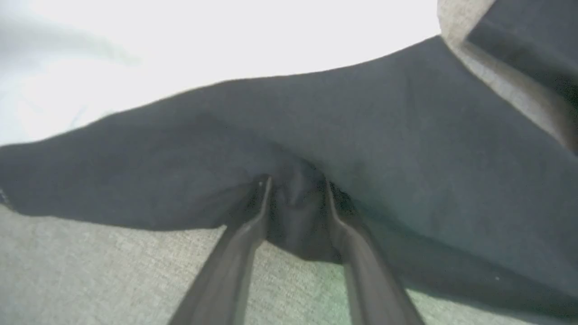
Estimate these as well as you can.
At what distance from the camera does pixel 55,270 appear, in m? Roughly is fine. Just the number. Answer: 0.10
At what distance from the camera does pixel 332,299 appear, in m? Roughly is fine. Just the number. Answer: 0.09
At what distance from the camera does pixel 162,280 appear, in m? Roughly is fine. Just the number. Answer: 0.10
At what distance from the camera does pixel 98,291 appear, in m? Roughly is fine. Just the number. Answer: 0.10
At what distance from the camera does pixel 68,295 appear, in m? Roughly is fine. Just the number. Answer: 0.10
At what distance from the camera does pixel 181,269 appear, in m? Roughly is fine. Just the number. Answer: 0.10
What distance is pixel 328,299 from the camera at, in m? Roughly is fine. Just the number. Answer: 0.09
